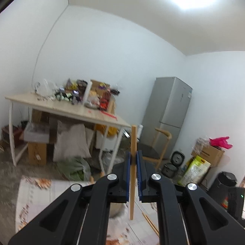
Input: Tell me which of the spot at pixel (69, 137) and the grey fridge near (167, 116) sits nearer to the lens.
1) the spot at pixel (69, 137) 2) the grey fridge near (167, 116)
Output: 1)
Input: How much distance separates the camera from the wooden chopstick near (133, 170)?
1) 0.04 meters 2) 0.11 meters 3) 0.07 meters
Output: 2)
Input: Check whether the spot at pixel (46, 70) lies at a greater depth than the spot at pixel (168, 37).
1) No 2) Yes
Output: 1)
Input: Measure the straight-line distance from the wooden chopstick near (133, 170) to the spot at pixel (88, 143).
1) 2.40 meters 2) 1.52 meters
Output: 2)
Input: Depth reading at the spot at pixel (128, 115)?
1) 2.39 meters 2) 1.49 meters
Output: 1)
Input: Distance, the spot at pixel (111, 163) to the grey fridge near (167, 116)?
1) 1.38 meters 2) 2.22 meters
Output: 1)
